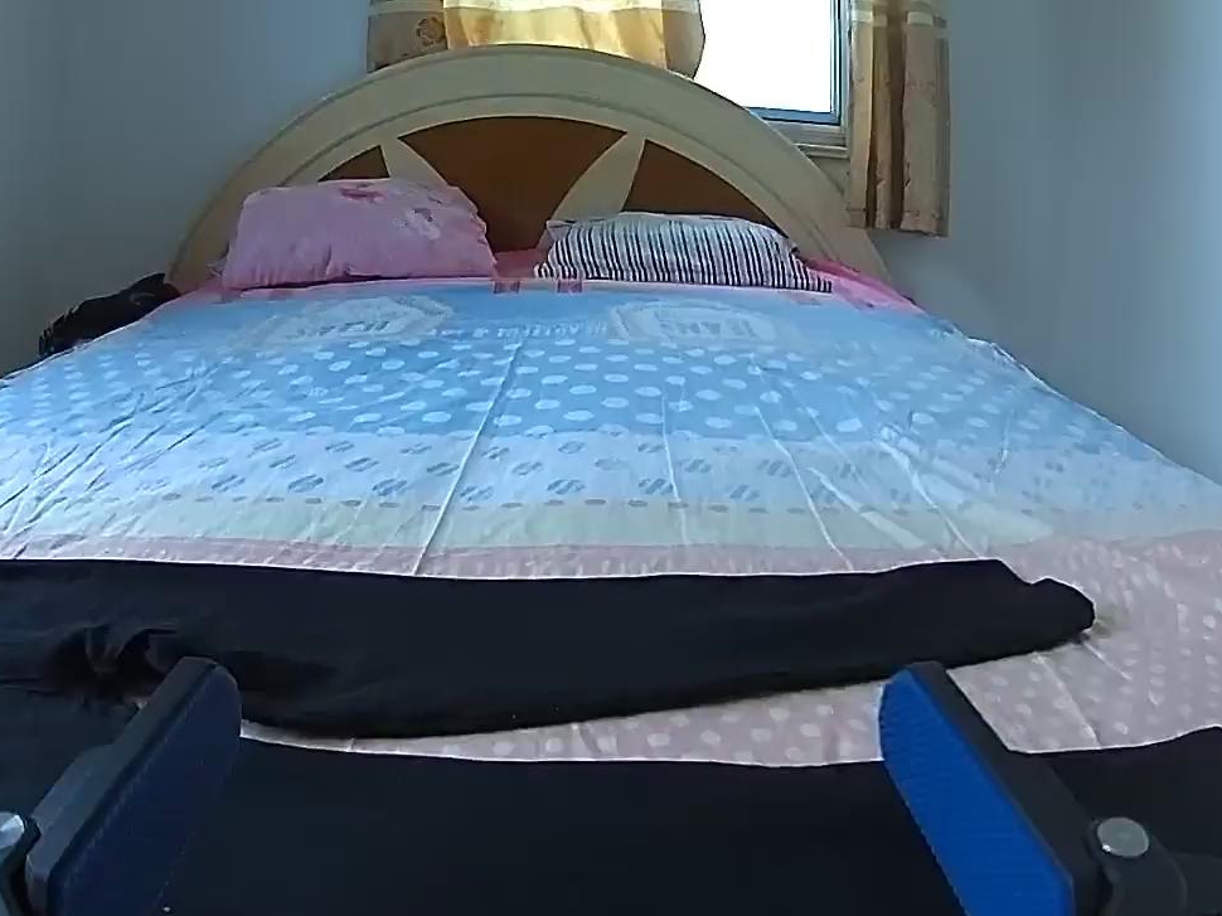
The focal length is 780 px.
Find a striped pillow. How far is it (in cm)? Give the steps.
Position in the image: (684, 248)
Edge pixels: (548, 242), (796, 255)
Size in pixels = √((796 − 548)² + (255 − 242)²) = 248 px
Real size ≈ 55.0 cm
Distance = focal length × real size / size in pixels = 780 × 55.0 / 248 = 173.0 cm
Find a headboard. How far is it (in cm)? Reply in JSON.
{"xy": [544, 135], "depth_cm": 186.0}
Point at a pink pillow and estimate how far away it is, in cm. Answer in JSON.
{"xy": [342, 226], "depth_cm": 153.9}
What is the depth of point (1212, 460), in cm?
127.5
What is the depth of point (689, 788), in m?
0.314
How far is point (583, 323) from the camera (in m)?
1.231
